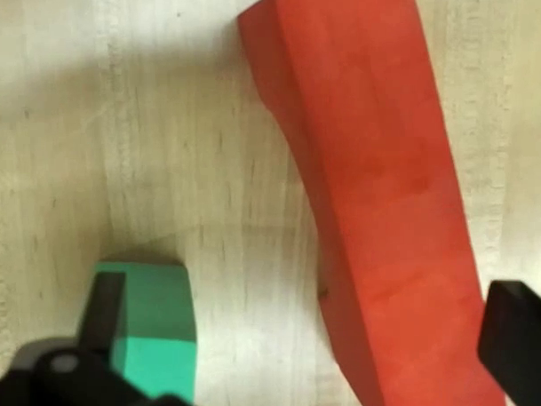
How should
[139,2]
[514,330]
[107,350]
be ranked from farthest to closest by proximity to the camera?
[139,2] > [514,330] > [107,350]

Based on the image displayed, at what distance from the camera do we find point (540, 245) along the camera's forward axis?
11.18 inches

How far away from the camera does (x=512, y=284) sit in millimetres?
158

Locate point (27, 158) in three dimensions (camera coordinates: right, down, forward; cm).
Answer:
(-9.3, -1.7, 24.2)

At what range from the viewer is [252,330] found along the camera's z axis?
272 millimetres

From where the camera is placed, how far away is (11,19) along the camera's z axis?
231 millimetres

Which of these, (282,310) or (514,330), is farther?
(282,310)

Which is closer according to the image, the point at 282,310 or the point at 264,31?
the point at 264,31

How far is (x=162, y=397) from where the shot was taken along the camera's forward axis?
9.5 cm

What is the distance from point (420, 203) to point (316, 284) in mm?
91

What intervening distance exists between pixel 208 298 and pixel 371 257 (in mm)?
94

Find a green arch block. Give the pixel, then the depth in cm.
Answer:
(159, 301), 21.9 cm

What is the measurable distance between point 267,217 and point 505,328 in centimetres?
12.1

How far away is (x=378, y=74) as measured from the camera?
0.18 meters

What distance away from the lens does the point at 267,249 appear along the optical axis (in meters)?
0.27

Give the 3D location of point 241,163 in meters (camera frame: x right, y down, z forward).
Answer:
(-0.012, -0.015, 0.256)

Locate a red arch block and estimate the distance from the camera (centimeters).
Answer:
(400,203), 19.0 centimeters

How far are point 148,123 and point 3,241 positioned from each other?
2.93 inches

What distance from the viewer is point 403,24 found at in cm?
17.9
